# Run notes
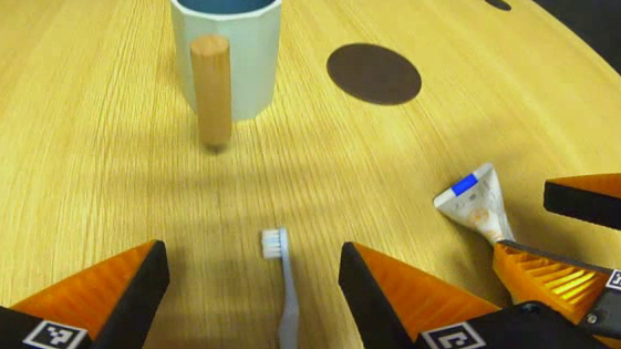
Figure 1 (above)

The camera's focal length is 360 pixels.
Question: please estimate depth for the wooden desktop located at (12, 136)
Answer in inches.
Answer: Close to 7.9 inches.

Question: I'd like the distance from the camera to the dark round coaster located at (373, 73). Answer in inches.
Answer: It's 11.7 inches away.

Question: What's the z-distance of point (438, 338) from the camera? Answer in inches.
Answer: About 3.3 inches.

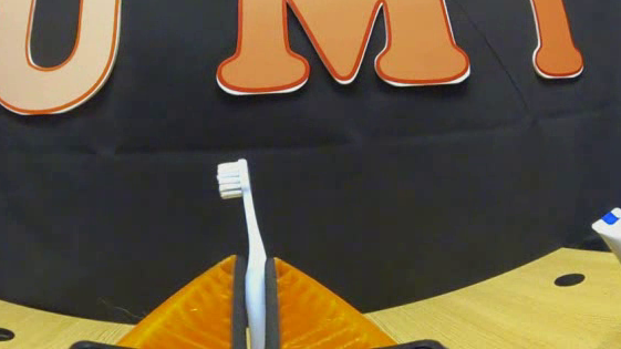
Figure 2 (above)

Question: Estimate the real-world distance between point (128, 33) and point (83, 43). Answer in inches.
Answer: ~2.9 inches

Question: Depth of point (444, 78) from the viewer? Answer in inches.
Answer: Close to 19.8 inches.

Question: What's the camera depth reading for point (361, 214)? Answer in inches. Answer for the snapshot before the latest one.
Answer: I'd say 8.7 inches.

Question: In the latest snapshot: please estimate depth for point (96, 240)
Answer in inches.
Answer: Roughly 17.1 inches from the viewpoint.

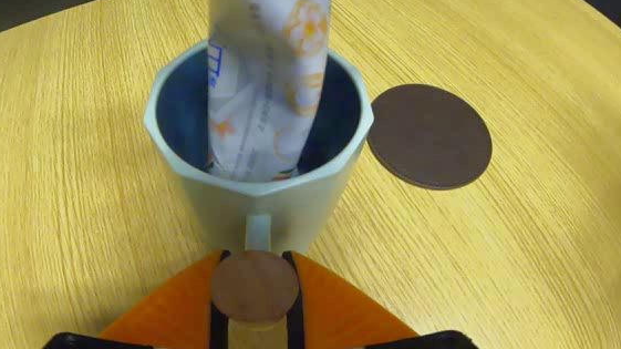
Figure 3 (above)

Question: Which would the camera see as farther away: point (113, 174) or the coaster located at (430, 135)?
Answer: My answer is the coaster located at (430, 135).

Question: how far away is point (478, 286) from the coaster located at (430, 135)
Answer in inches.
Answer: Just about 4.7 inches.

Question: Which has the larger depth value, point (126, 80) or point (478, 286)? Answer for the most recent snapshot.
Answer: Point (126, 80) is the farther one.

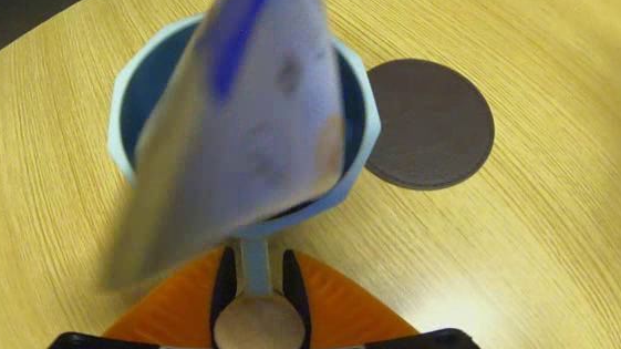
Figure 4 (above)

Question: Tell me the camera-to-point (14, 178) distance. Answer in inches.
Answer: Estimated at 8.0 inches.

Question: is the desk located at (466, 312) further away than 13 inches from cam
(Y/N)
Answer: N

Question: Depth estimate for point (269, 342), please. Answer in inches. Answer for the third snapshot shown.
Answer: Somewhere near 6.6 inches.

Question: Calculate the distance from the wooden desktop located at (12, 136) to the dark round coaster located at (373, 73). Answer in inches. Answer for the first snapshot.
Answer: Close to 12.2 inches.

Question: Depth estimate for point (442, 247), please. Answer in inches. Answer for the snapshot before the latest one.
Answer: Point (442, 247) sits about 7.9 inches away.

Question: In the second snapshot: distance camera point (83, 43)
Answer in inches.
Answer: Looks like 15.6 inches.

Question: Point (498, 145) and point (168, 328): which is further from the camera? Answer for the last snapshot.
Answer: Looks like point (498, 145).

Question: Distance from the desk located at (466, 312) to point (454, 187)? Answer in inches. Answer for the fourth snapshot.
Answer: Roughly 3.3 inches.

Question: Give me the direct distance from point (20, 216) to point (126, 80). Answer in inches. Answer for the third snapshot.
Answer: They're about 5.9 inches apart.

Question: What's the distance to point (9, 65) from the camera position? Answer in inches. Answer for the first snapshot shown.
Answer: Looks like 9.3 inches.

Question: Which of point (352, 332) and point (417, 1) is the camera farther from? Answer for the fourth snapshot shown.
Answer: Point (417, 1), I'd say.

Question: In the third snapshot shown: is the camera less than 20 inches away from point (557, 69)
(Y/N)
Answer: Y

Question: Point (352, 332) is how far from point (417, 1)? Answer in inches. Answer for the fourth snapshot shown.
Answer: Estimated: 10.5 inches.

